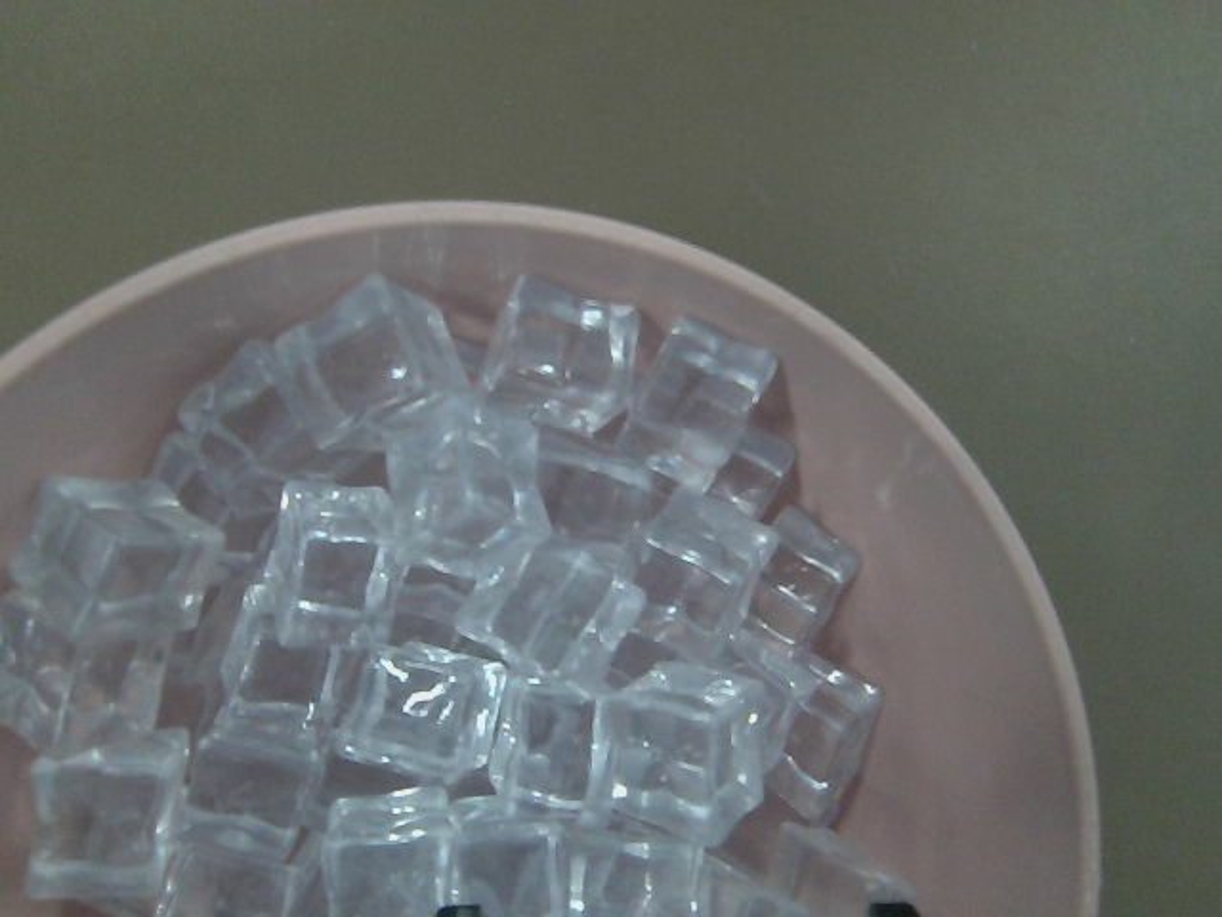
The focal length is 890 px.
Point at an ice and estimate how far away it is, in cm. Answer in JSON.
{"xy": [562, 352], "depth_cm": 15.9}
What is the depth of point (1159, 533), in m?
0.26
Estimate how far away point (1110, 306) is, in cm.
26.5
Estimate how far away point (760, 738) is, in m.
0.17
